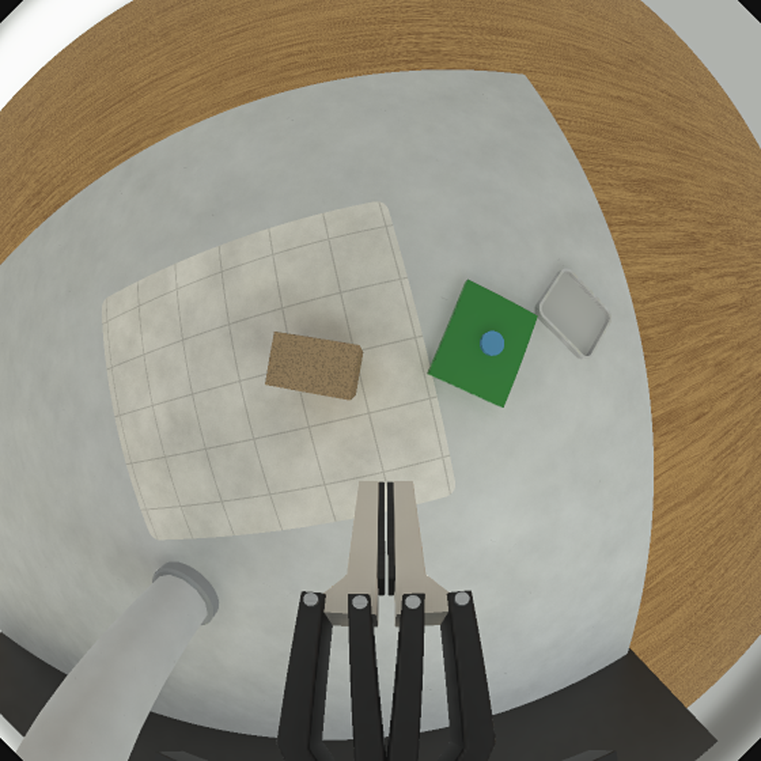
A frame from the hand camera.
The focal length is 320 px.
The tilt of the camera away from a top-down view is 1°.
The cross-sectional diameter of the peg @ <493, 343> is 2.2 cm.
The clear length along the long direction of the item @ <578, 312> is 7.6 cm.
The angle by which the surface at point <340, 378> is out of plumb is 90°.
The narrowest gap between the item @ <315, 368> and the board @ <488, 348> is 6.1 cm.
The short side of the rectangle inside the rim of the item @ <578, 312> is 6.3 cm.
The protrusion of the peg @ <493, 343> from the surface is 0.6 cm.
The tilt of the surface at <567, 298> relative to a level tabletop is 0°.
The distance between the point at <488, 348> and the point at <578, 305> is 12.7 cm.
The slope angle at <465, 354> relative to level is 0°.
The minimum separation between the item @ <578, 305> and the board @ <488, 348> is 0.5 cm.
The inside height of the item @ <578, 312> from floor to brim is 0.8 cm.
